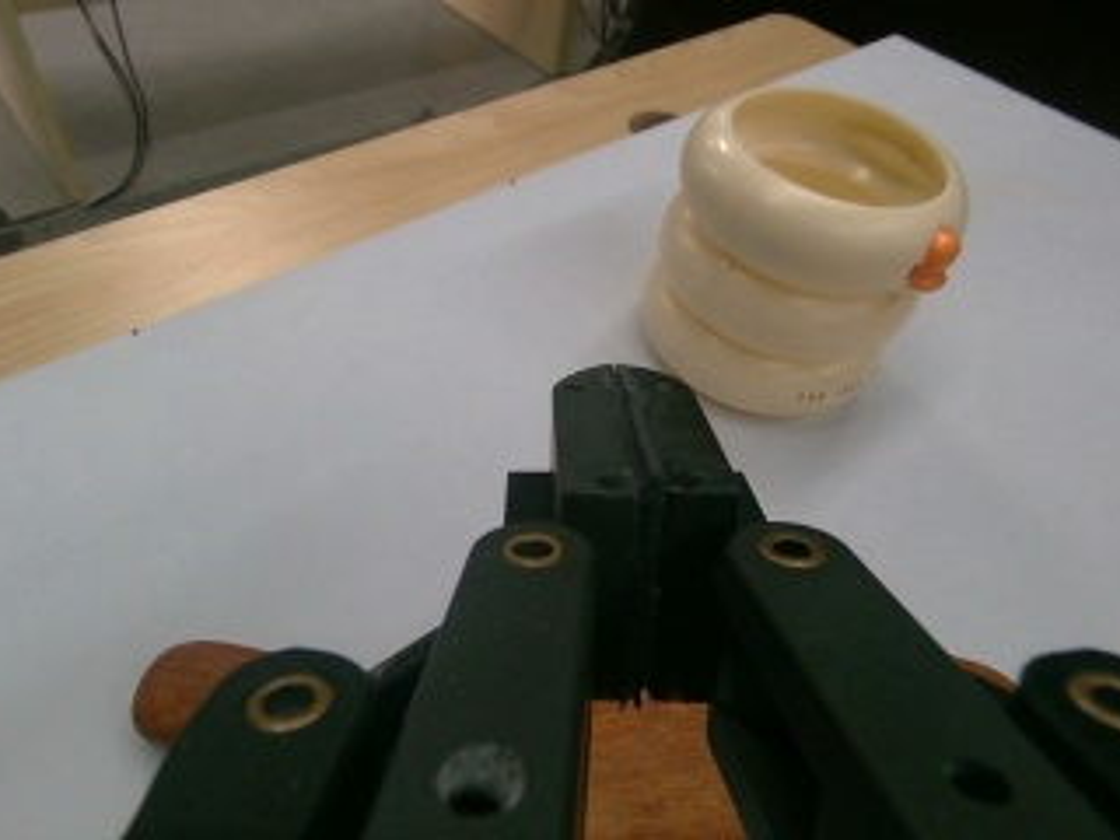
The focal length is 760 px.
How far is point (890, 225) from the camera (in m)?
0.241
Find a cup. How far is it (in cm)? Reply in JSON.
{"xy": [799, 246], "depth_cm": 24.8}
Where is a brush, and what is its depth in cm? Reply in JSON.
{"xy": [652, 775], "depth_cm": 21.5}
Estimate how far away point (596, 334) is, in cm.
33.3
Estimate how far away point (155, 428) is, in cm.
27.7
